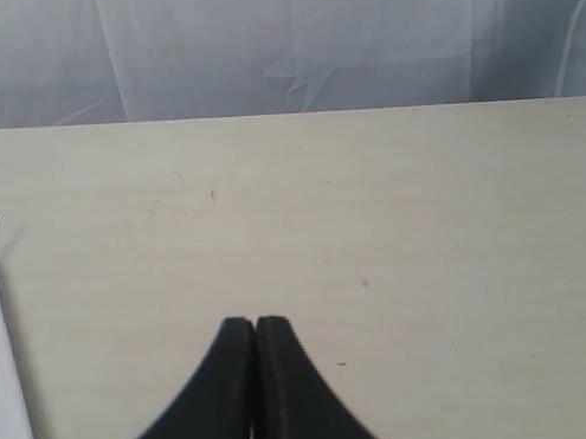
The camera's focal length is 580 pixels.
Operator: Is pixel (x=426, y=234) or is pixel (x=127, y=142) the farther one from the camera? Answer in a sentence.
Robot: Pixel (x=127, y=142) sits farther back.
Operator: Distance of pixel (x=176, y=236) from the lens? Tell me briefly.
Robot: Roughly 48.5 cm.
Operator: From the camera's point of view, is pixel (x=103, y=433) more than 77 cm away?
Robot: No
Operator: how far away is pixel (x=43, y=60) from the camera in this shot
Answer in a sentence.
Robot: That's 79.2 cm.
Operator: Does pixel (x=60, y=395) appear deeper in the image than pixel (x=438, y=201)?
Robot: No
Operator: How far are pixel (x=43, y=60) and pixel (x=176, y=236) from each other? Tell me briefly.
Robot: Around 46.0 cm.
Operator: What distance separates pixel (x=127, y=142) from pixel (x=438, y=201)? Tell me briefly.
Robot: roughly 34.7 cm
